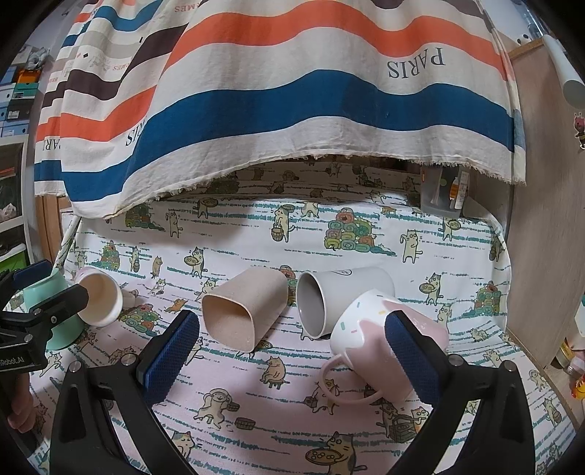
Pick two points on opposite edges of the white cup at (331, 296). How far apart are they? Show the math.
Physical size ≈ 13.0 cm
Edges: (298, 310), (388, 274)
Size in the image = √((388 − 298)² + (310 − 274)²) = 97 px
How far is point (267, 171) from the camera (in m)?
0.47
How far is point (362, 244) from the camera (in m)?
0.32
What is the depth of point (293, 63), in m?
0.22
